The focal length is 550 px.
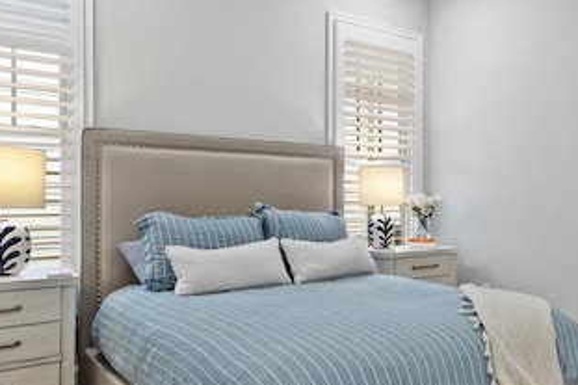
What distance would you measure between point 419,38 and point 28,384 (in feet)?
11.6

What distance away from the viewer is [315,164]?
12.7 feet

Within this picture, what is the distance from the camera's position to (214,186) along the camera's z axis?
351 cm

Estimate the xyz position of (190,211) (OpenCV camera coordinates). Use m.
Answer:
(-0.55, 0.11, 3.43)

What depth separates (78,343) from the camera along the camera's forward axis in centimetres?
314

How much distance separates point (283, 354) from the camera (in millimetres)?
1616

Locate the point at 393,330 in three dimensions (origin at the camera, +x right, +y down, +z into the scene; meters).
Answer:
(0.35, 0.46, 1.78)

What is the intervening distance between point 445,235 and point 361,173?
0.97 metres

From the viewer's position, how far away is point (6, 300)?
268 centimetres

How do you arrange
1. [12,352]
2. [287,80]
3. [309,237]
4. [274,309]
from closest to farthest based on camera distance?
[274,309] → [12,352] → [309,237] → [287,80]

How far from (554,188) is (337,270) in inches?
62.8

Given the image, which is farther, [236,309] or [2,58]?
[2,58]

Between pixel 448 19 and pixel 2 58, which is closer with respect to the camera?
pixel 2 58

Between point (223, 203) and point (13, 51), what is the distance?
1312 millimetres

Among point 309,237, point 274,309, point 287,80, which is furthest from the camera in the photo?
point 287,80

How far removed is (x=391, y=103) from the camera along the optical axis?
433 centimetres

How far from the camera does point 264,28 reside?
12.5 feet

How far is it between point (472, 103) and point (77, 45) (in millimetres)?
2643

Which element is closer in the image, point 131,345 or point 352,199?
point 131,345

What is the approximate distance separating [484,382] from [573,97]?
2.30m

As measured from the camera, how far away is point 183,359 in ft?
6.09

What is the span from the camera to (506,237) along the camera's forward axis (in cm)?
373

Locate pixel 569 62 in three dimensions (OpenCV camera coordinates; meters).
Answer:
(1.81, -0.85, 3.28)
